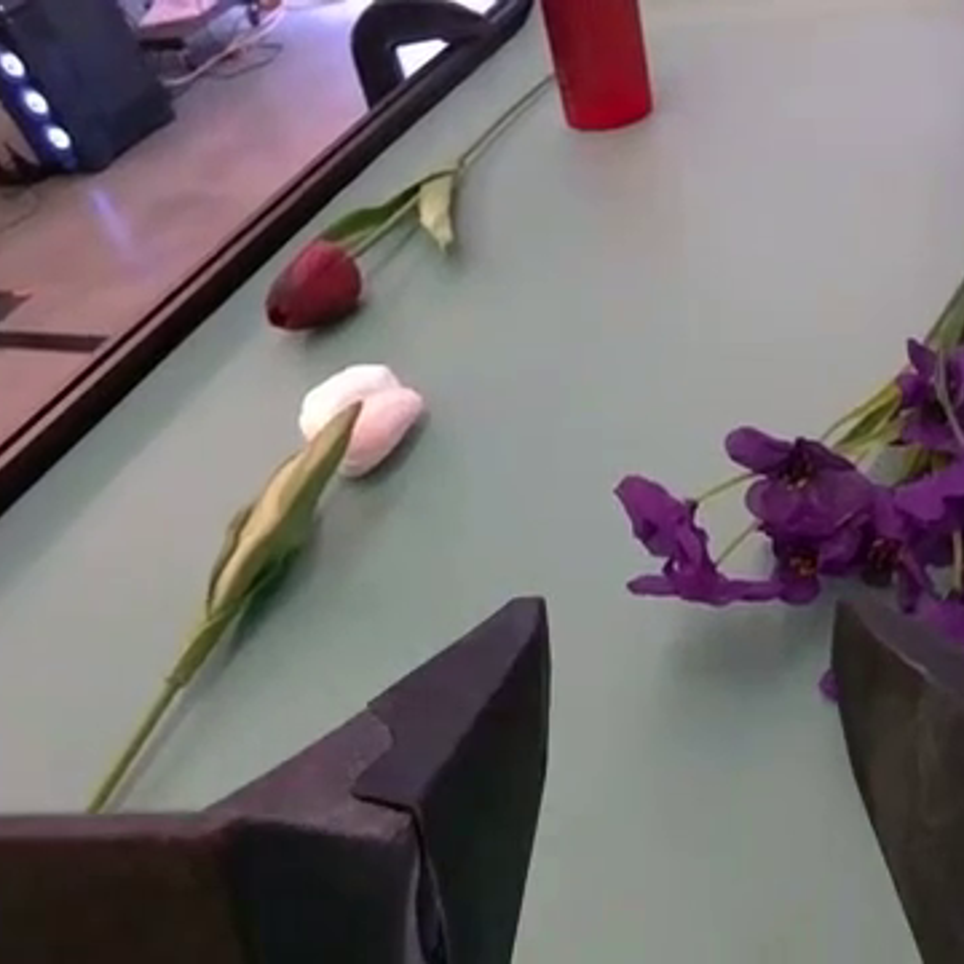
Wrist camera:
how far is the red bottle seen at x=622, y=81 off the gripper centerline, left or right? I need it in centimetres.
0.6 centimetres to the left
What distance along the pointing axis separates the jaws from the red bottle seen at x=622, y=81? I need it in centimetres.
42.3 centimetres
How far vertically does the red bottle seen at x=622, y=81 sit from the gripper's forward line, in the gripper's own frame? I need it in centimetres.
10.4 centimetres up
